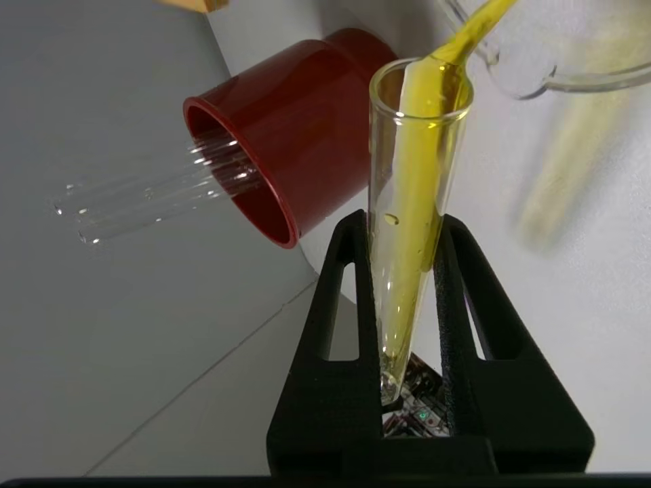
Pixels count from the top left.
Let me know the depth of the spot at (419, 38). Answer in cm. Around 19.2 centimeters.
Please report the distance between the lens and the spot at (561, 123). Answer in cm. 16.1 centimeters or so.
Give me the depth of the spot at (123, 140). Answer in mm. I'd estimate 371 millimeters.
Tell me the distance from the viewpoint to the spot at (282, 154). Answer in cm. About 18.0 centimeters from the camera.
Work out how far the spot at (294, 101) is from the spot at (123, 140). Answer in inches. I get 9.5 inches.
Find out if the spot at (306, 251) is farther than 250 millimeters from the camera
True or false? true
